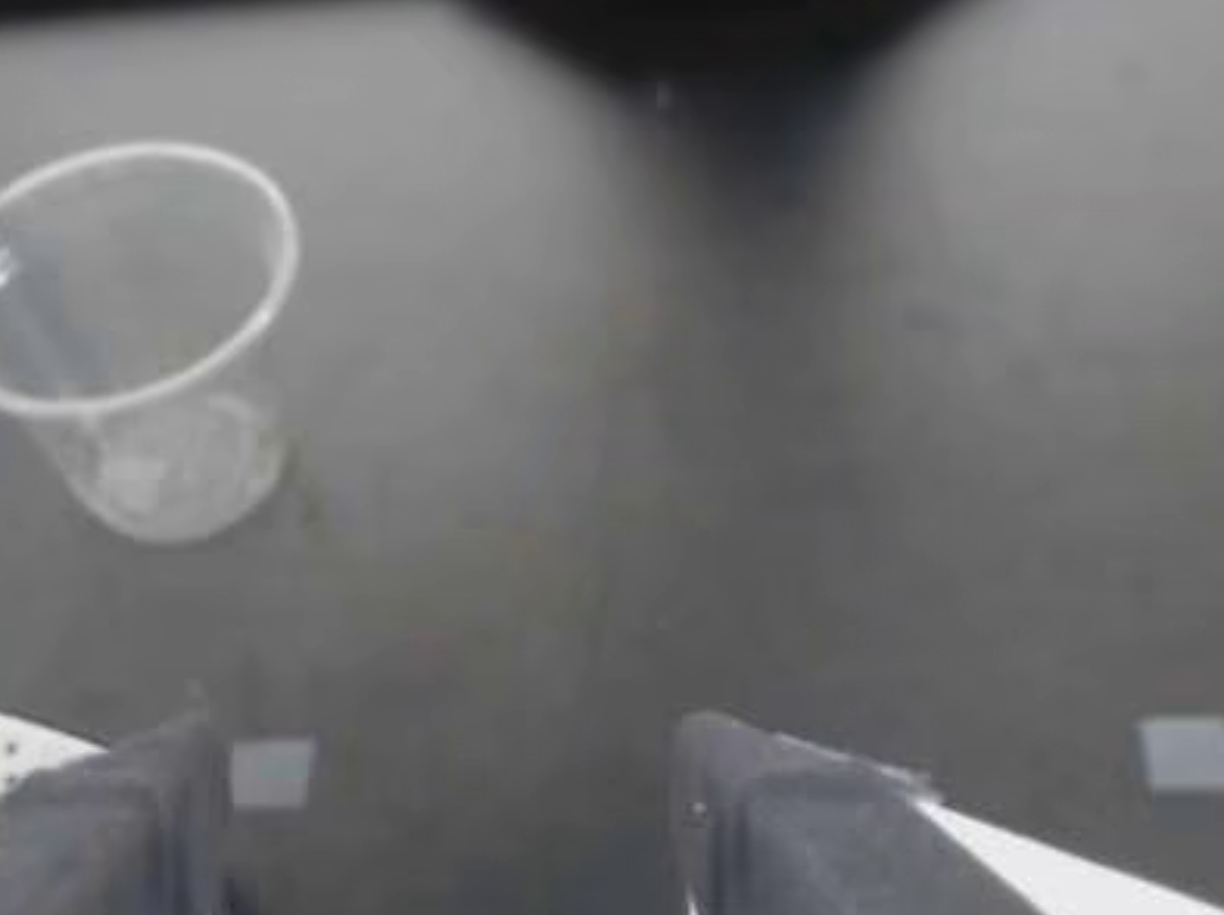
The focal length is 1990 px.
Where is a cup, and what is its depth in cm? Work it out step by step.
Pixel: (113, 322)
Opposite edges: (10, 186), (286, 448)
Span in pixels = sqrt((286 - 10)**2 + (448 - 186)**2) = 381 px
Actual span ~ 9.4 cm
Distance = focal length * actual span / span in pixels = 1990 * 9.4 / 381 = 49.1 cm
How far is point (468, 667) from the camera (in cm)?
48.8
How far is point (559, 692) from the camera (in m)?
0.480
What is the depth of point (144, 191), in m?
0.508
